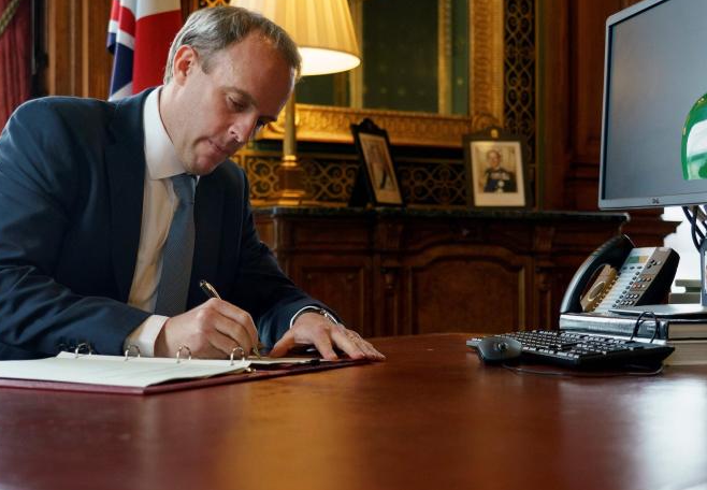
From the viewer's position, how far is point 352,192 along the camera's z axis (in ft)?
12.9

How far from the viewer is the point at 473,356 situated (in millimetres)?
1633

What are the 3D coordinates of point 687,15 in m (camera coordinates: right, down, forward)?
(0.58, -0.40, 1.81)

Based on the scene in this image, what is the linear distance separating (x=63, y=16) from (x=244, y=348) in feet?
8.45

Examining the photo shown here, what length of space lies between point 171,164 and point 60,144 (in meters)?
0.24

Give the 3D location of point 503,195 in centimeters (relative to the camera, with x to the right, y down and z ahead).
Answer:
(60, -20, 417)

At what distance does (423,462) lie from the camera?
2.40 ft

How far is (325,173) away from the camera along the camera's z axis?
4.16 metres

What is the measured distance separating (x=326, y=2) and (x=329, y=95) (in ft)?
2.39

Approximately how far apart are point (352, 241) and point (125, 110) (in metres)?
1.63

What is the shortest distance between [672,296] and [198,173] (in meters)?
1.02

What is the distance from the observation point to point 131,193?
196 centimetres

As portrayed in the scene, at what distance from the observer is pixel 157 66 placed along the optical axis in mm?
3473

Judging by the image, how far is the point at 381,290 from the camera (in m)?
3.68

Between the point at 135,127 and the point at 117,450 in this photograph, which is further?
the point at 135,127

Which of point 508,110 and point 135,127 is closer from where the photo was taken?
point 135,127

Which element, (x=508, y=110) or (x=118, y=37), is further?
(x=508, y=110)

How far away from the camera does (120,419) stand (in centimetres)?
95

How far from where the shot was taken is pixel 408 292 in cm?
371

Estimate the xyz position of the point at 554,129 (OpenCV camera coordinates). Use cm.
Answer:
(89, -51, 461)

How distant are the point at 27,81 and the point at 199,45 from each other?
6.05 feet

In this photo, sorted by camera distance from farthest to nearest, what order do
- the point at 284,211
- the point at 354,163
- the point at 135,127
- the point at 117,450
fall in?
the point at 354,163
the point at 284,211
the point at 135,127
the point at 117,450

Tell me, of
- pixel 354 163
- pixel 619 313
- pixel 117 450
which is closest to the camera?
pixel 117 450
